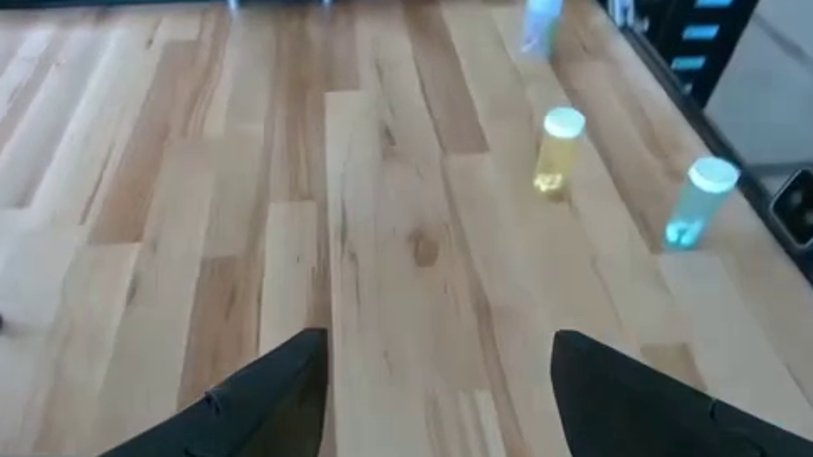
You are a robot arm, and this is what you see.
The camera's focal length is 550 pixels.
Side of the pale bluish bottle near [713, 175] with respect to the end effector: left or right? Right, no doubt.
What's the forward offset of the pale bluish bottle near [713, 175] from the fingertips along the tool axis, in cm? That'd be 24.1 centimeters.
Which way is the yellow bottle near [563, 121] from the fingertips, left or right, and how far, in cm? My estimate is 10.0 centimeters right.
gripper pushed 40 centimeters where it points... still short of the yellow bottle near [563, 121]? no
